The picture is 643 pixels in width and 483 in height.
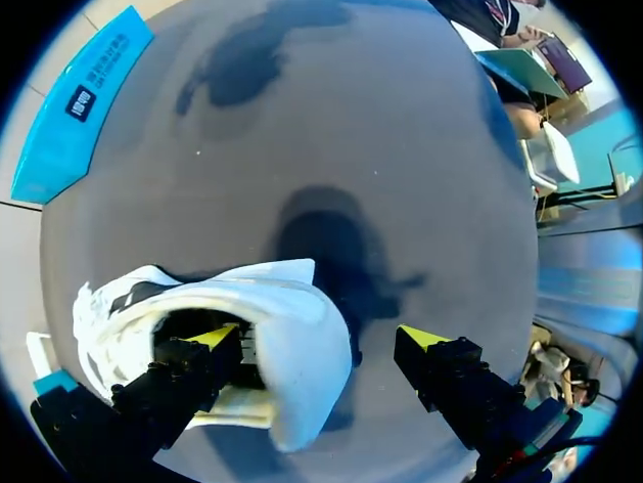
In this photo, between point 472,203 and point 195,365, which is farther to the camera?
point 472,203

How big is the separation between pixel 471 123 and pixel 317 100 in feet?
0.607

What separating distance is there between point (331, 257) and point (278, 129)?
0.408 feet

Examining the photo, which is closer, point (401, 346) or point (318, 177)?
point (401, 346)

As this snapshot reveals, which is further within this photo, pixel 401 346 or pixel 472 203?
pixel 472 203

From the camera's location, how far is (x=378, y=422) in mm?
160

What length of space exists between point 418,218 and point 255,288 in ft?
0.477

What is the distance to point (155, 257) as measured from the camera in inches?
6.49

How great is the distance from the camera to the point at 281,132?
0.176 meters

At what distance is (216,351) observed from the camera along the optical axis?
0.073 metres

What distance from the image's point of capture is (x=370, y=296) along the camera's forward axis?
0.169 metres

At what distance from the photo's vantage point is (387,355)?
0.165 meters

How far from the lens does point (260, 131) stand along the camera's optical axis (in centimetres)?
17.6

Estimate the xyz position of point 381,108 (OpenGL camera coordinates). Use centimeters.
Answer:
(6.0, 13.3, -18.1)

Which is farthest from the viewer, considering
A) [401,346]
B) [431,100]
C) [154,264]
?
[431,100]

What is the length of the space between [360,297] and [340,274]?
0.024 m

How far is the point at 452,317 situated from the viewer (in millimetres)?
169

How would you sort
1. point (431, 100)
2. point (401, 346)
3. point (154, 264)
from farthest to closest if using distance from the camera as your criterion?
1. point (431, 100)
2. point (154, 264)
3. point (401, 346)

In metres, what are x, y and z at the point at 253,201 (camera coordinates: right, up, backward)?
(-0.057, 0.034, -0.171)

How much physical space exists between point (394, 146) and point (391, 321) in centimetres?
15.6

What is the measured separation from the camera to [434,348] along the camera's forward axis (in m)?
0.066

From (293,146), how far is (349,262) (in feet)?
0.359

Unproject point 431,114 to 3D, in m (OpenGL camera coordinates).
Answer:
(0.120, 0.139, -0.183)
